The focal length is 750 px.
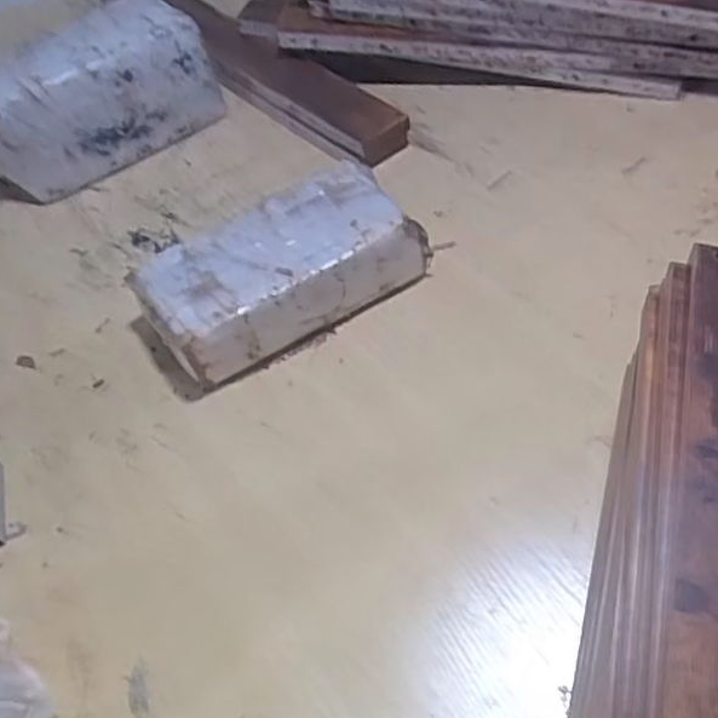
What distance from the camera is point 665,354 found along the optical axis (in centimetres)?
38.6

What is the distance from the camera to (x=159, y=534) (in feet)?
1.739

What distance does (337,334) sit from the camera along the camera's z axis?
628mm

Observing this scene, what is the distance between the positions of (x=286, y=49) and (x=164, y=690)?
64.9cm

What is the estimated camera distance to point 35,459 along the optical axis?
0.592 m

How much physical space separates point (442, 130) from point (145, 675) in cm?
58.4

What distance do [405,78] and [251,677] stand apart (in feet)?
2.127

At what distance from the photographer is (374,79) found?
0.863 metres

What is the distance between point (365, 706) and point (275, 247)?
349mm

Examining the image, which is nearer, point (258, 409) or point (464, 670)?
point (464, 670)

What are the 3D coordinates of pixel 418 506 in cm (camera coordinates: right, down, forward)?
(4.2, 10.2, 51.3)

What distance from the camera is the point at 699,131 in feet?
2.456

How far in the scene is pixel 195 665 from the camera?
1.516 ft

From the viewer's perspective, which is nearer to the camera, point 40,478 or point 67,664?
point 67,664

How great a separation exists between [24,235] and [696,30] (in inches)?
25.99

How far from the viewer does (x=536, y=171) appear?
74.5 centimetres

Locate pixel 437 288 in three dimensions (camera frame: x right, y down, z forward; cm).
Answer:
(6.9, -5.8, 64.9)

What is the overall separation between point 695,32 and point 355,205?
39.0cm

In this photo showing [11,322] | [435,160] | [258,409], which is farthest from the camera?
[435,160]

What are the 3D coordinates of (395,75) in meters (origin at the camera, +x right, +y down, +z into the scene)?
(0.045, -0.301, 0.857)

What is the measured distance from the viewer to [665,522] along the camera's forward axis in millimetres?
316

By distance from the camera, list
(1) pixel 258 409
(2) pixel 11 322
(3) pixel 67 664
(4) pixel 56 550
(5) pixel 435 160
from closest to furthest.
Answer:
(3) pixel 67 664
(4) pixel 56 550
(1) pixel 258 409
(2) pixel 11 322
(5) pixel 435 160
